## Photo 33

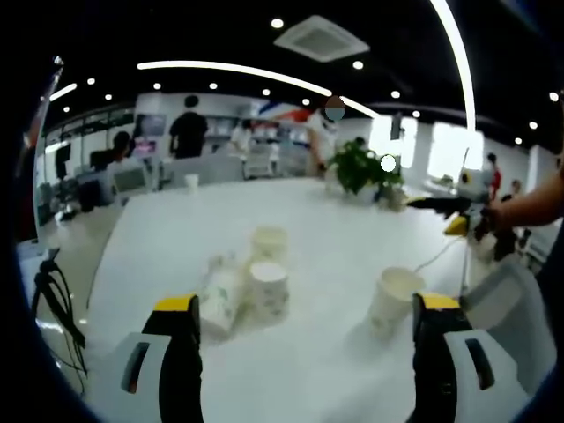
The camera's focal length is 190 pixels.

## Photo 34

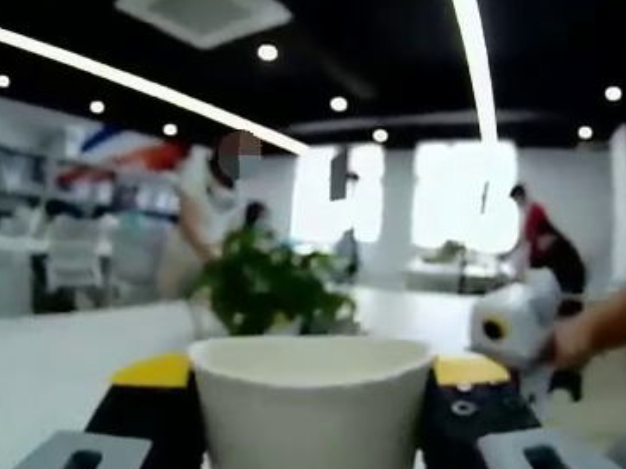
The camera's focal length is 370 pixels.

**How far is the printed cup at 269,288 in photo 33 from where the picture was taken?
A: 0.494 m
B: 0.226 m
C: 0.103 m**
B: 0.226 m

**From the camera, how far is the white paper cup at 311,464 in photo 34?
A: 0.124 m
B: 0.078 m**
B: 0.078 m

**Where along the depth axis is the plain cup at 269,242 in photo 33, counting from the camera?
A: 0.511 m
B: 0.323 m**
B: 0.323 m

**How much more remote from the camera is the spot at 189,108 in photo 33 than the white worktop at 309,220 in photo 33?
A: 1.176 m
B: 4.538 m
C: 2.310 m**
A: 1.176 m

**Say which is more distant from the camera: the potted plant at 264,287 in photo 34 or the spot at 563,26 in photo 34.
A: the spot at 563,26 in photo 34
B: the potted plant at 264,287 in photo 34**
A: the spot at 563,26 in photo 34

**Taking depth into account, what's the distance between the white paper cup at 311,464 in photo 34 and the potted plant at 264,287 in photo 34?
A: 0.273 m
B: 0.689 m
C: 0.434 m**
B: 0.689 m

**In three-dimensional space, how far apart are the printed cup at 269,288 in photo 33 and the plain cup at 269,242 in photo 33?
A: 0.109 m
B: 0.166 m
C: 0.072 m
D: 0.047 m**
A: 0.109 m

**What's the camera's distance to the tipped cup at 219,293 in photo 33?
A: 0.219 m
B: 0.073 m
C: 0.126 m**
A: 0.219 m

